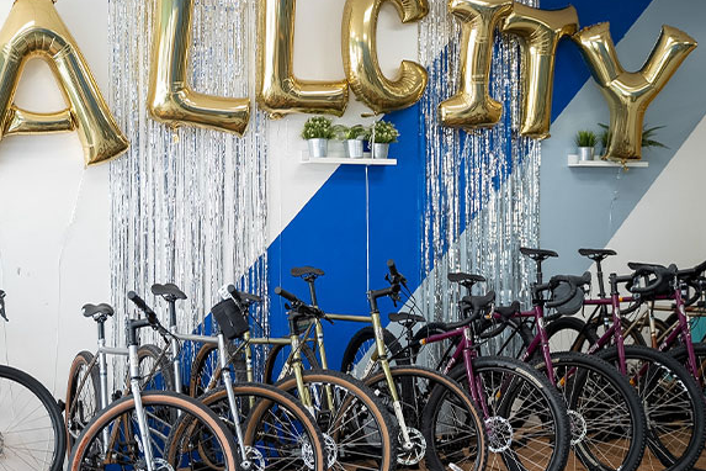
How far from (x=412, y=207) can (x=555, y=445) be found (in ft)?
5.93

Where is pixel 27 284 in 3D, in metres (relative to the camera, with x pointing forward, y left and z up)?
(4.71, 1.45, -0.22)

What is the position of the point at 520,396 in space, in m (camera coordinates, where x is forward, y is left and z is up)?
(4.46, -0.71, -0.68)

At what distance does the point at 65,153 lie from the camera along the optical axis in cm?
477

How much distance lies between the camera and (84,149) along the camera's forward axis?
471 cm

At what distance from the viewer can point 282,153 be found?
5255 mm

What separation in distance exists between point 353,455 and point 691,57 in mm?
3537

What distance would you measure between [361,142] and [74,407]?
6.21ft

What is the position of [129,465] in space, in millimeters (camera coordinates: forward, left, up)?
(4307, 910, -938)

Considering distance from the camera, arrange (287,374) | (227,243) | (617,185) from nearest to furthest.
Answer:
1. (287,374)
2. (227,243)
3. (617,185)

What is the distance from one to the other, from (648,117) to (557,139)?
70 cm

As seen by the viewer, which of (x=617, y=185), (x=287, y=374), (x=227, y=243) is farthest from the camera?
(x=617, y=185)

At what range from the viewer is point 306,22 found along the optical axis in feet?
17.3

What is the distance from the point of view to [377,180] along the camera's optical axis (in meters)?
5.50

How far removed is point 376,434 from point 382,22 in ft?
7.29

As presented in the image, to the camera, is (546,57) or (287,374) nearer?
(287,374)

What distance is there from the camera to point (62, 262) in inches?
188

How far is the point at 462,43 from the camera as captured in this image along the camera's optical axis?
556 cm

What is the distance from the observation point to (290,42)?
5.03m

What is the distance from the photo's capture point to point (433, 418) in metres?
4.21

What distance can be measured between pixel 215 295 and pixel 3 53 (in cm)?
146

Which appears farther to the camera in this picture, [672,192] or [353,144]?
[672,192]
